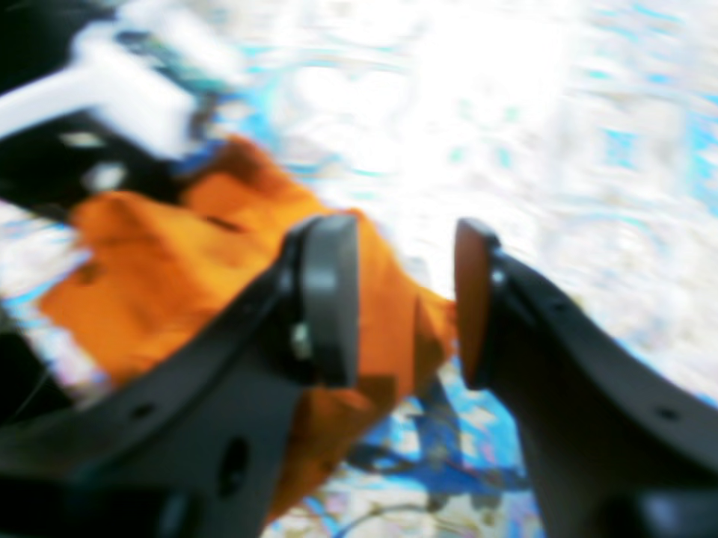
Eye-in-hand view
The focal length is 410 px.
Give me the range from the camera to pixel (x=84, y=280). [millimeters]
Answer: It's 236 millimeters away.
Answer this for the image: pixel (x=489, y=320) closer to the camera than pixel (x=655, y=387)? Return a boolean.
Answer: False
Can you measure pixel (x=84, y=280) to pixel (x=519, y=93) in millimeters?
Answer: Looks like 282 millimeters.
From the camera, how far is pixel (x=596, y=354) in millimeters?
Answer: It's roughly 63 millimeters from the lens.
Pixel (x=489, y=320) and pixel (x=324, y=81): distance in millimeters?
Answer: About 225 millimeters.
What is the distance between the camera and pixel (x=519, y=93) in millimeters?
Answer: 259 millimeters.
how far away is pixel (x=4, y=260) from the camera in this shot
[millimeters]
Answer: 257 millimeters from the camera.
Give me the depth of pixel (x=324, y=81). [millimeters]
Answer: Roughly 263 millimeters from the viewpoint.
